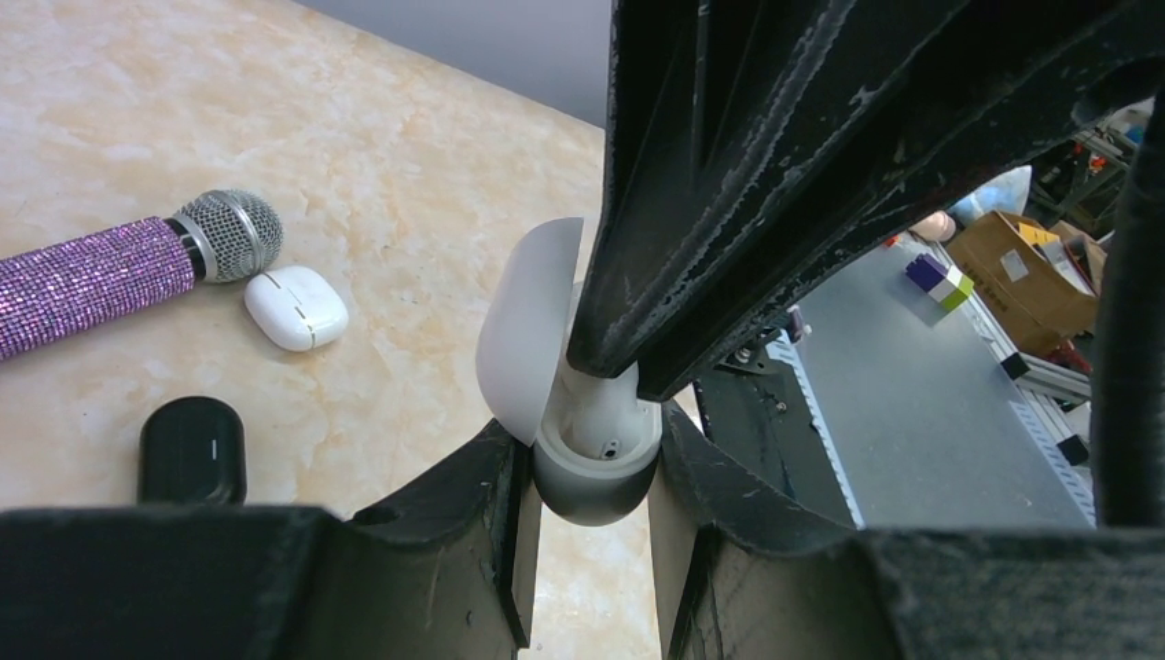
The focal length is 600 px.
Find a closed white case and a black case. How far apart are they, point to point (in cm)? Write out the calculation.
Closed white case: at (297, 307), depth ≈ 32.5 cm
Black case: at (193, 450), depth ≈ 25.6 cm
Offset across the image ≈ 6.6 cm
Depth offset = 32.5 - 25.6 = 6.9 cm
Total distance = √(offset across the image² + depth offset²) = √(6.6² + 6.9²) = 9.5 cm
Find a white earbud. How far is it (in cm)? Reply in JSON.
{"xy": [606, 403], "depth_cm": 10.5}
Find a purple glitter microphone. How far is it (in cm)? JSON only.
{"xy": [96, 282], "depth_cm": 27.2}
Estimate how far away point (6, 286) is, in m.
0.250
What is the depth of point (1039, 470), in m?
0.629
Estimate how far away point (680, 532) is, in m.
0.100
